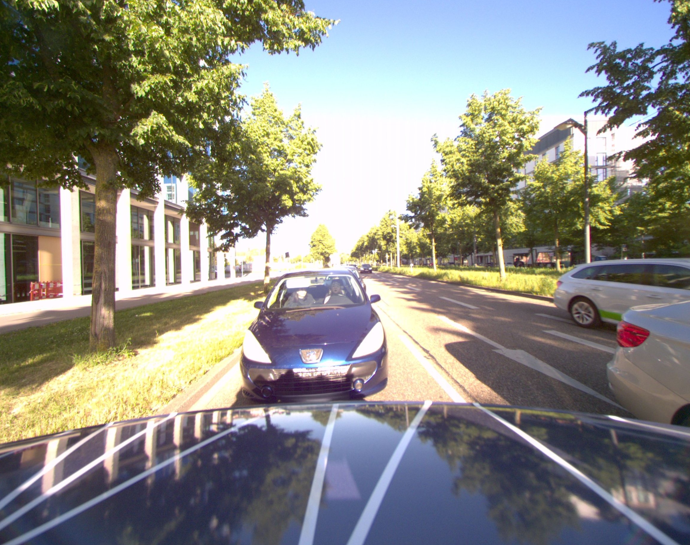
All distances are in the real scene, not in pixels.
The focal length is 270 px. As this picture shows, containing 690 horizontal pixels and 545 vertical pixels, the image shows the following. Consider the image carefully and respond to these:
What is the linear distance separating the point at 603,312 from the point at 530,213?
82.7 ft

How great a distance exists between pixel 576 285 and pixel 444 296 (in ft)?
21.7

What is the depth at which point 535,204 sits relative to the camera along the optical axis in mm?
25992

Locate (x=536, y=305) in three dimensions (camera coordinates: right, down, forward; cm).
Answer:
(503, 86, 732)

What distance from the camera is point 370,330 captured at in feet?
10.7

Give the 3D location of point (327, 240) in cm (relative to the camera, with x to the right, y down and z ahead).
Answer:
(-364, -648, 5473)

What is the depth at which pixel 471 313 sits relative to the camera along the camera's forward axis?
28.6ft

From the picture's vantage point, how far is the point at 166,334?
6668 mm

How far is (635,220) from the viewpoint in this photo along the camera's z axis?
27.2m

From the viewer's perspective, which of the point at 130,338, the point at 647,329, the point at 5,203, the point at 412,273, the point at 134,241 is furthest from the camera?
the point at 412,273

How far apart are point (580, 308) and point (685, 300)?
5.38ft

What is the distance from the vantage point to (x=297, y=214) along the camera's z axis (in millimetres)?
15792

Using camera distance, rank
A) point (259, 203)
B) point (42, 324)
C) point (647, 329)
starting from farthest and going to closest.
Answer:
point (259, 203)
point (42, 324)
point (647, 329)

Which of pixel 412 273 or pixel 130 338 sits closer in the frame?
pixel 130 338

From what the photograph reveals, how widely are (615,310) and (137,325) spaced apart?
11334 mm

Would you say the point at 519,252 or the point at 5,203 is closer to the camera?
the point at 5,203

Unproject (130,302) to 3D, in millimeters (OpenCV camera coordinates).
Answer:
(-10714, 1481, 13274)

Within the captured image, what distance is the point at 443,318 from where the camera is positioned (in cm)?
795

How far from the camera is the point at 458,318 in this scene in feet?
26.2

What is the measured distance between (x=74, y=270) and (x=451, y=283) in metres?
22.2

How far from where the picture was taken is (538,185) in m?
24.5

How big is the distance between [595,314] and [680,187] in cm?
1781

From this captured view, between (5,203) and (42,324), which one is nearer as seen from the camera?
(42,324)
